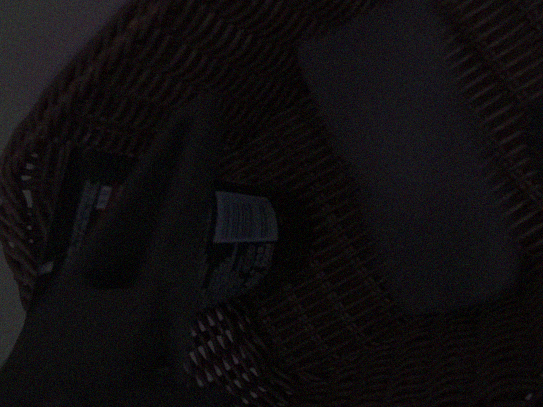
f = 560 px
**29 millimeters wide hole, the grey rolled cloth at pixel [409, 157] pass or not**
No

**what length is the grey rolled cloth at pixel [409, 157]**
Roughly 137 millimeters.

